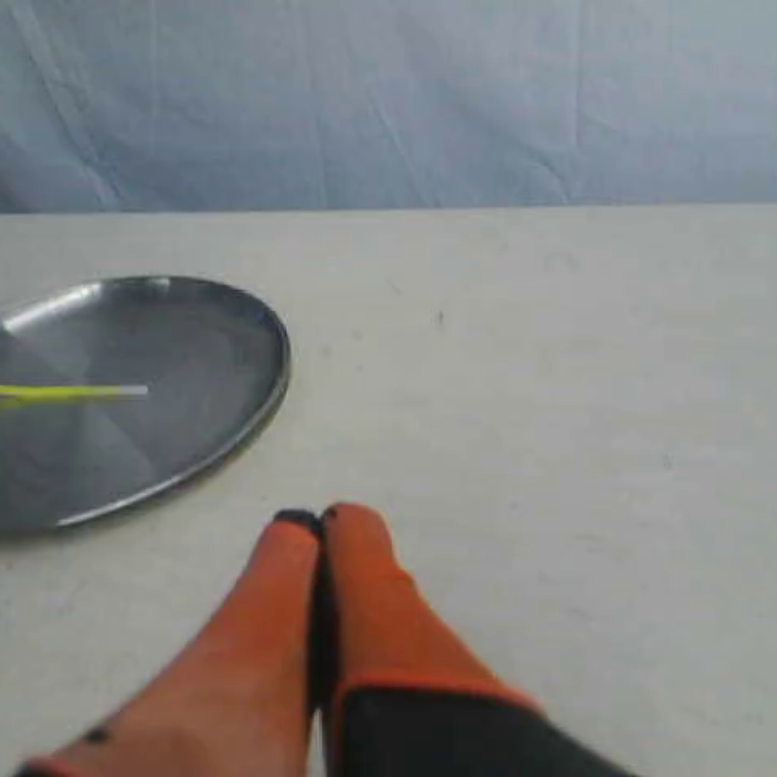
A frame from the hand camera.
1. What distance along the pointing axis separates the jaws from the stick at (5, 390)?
about 372 mm
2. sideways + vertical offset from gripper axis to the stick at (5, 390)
left: 199 mm, down: 128 mm
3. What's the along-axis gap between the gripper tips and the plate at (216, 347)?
about 394 mm
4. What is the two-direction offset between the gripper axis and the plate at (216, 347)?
left: 67 mm, down: 107 mm
